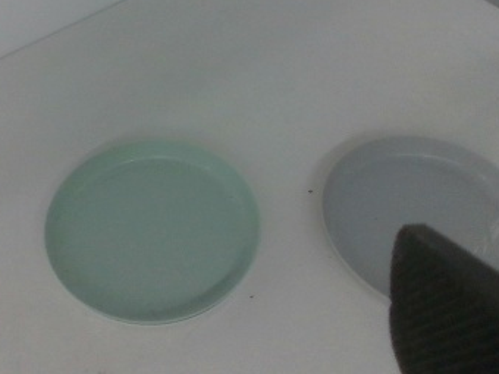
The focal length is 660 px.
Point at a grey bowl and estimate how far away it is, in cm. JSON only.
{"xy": [432, 206], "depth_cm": 60.2}
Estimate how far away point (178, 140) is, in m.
0.663
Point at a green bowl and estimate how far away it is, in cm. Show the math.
Position in the image: (153, 231)
Opposite edges: (44, 231), (259, 231)
Size in pixels = 259 − 44 = 215 px
Actual size ≈ 18.8 cm
Depth = focal length × actual size / size in pixels = 660 × 18.8 / 215 = 57.7 cm
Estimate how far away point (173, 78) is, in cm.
72.1
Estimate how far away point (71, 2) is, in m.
0.762
